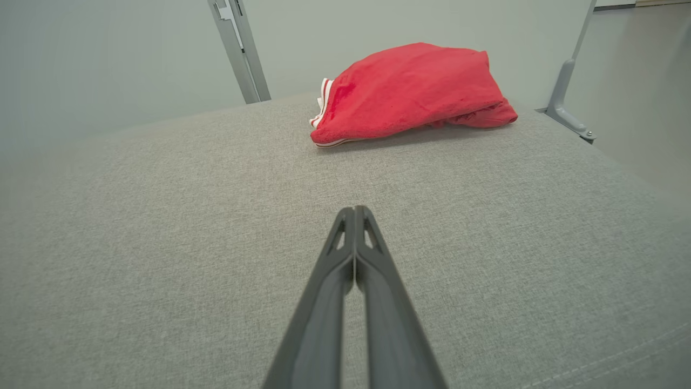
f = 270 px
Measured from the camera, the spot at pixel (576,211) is 21.7 centimeters away.
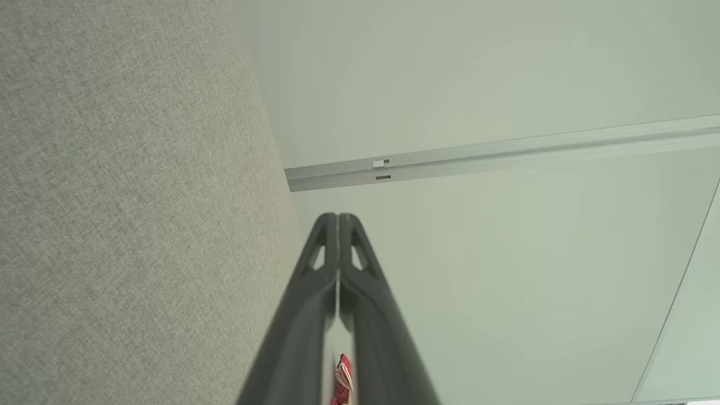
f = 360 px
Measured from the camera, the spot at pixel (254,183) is 35.2 centimeters away.
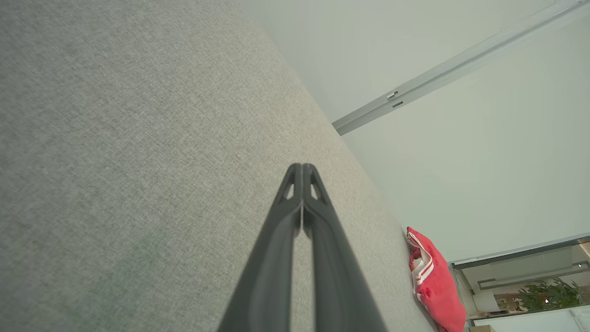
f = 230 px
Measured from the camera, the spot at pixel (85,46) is 14.2 centimeters away.
